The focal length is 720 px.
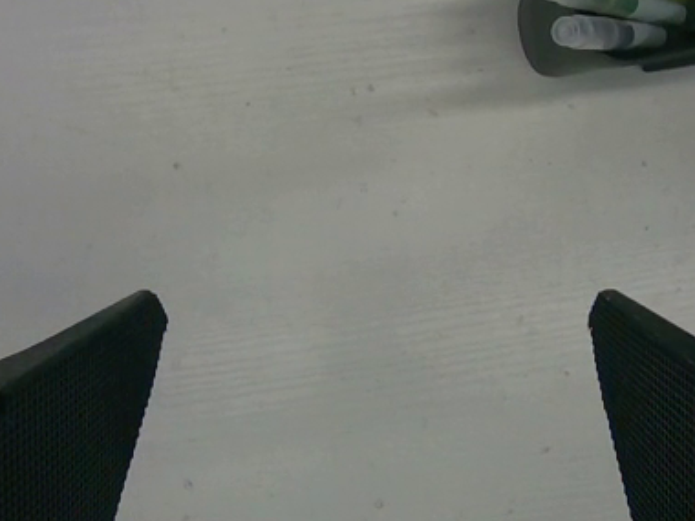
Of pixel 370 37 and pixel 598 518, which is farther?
pixel 598 518

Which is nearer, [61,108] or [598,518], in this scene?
[61,108]

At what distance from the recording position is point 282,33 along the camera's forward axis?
1.041 ft

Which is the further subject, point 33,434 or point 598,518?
point 598,518

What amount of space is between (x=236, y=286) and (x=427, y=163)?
10.5cm

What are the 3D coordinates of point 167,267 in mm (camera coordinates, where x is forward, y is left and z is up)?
(340, 83, -3)

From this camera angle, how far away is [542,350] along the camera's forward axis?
0.34 m

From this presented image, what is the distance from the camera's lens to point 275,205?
33.2 cm

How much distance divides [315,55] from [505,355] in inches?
6.57

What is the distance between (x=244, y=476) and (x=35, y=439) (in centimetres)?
26.6

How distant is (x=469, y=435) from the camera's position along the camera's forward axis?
351 mm

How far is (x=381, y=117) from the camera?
0.32 meters

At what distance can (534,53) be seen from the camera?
29.8 cm

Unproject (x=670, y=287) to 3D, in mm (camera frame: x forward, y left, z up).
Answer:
(333, -156, -13)

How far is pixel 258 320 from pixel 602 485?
18.9 centimetres

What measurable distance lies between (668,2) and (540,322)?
0.16 m

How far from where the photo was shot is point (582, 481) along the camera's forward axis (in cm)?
35.3

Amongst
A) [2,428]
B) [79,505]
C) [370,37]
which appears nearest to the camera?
[2,428]

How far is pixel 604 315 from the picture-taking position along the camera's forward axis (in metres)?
0.14

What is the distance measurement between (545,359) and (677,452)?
0.800ft

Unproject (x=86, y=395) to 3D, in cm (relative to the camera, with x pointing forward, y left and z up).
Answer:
(12.0, 4.2, -2.2)

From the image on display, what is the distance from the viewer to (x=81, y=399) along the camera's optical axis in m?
0.12

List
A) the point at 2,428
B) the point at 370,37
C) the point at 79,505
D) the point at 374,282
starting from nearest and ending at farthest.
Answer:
the point at 2,428 < the point at 79,505 < the point at 370,37 < the point at 374,282
